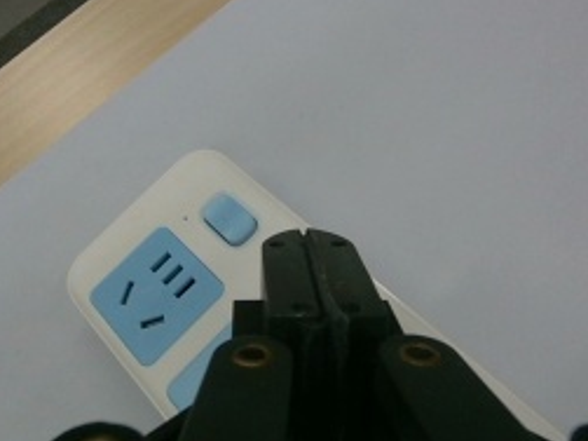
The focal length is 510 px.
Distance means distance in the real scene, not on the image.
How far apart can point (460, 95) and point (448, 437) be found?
174mm

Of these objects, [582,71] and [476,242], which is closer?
[476,242]

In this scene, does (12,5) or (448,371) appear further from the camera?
(12,5)

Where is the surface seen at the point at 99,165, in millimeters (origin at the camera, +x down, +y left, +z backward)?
(-25, 87, -223)

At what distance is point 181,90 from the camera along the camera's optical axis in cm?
23.3

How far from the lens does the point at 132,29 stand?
292 millimetres

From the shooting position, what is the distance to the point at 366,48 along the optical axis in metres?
0.225

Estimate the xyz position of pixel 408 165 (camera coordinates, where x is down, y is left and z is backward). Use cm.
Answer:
(-2.1, -4.3, -19.7)

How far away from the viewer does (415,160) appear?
0.197 metres

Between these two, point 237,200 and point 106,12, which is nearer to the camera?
point 237,200

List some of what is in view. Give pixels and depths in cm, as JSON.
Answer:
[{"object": "blue socket", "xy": [158, 294], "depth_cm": 15.8}]

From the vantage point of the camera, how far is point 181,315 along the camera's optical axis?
15.4cm

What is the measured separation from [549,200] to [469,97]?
51mm

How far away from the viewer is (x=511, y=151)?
19.2 cm

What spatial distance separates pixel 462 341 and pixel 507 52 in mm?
120

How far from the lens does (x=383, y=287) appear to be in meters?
0.176

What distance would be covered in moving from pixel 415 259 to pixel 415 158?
0.135 feet

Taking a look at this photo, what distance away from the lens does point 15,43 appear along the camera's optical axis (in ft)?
3.949
